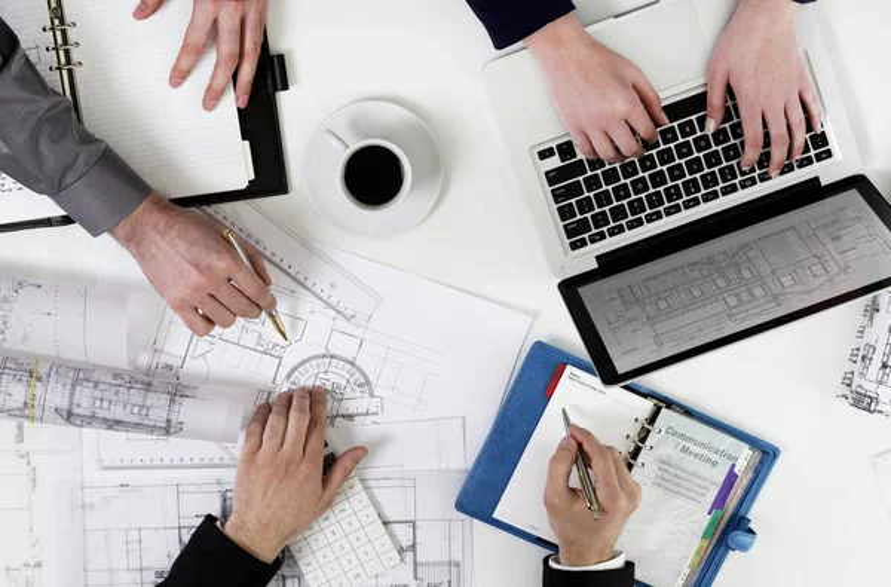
End to end, the laptop keyboard spans about 1 ft.
Relative to the camera, the laptop keyboard sits at a depth of 4 ft.
The estimated distance from the laptop keyboard @ (661, 176) to the open notebook page @ (550, 433) is 1 ft.
The picture puts the open notebook page @ (550, 433) at a depth of 4 ft.
